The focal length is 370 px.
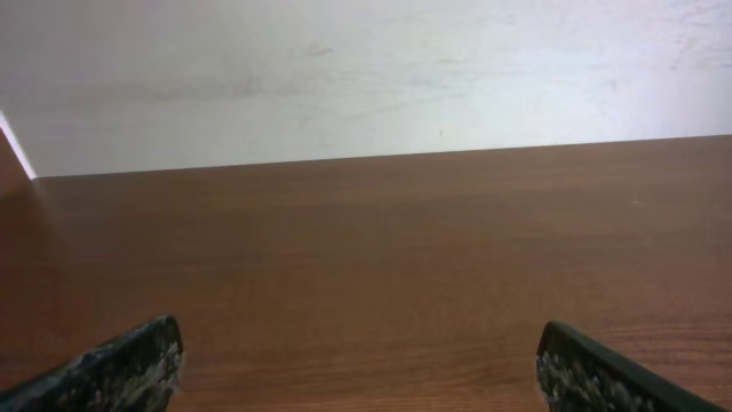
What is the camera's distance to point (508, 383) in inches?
10.31

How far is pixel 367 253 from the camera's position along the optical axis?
401mm

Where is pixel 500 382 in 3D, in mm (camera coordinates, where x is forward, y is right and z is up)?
(263, 95, -125)

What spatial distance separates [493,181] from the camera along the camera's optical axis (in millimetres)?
530

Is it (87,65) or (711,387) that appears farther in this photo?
(87,65)

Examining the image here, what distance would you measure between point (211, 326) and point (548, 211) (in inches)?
15.51

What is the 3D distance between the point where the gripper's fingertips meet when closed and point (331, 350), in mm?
218

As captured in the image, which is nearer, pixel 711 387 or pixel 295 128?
pixel 711 387

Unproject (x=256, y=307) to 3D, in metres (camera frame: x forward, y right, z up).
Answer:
(0.342, -0.102, -0.093)

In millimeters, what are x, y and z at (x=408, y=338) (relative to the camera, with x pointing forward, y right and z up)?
(301, 34, -107)

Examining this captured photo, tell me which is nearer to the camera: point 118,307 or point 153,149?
point 118,307

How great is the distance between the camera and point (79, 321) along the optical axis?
0.34 m

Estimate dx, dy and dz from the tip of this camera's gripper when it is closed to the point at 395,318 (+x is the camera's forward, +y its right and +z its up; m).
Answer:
(0.225, 0.025, -0.063)

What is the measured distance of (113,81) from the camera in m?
0.56

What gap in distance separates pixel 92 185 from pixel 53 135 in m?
0.11

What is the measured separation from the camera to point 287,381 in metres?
0.27

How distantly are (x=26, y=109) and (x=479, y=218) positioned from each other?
708mm

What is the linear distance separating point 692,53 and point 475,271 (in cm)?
52.1

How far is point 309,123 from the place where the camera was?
0.60m

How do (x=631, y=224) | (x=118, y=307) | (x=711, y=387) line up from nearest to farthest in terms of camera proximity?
(x=711, y=387)
(x=118, y=307)
(x=631, y=224)

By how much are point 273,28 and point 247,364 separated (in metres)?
0.45

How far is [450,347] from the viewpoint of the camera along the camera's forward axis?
0.29m

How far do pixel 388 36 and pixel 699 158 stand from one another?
0.50 meters

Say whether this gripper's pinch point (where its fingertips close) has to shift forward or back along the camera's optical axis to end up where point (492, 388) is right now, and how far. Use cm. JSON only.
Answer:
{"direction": "forward", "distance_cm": 16.5}

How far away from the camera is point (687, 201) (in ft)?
1.48

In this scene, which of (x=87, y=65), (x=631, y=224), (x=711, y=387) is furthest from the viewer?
(x=87, y=65)

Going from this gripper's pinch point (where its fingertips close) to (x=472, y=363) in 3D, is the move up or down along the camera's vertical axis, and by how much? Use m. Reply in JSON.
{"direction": "down", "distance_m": 0.084}
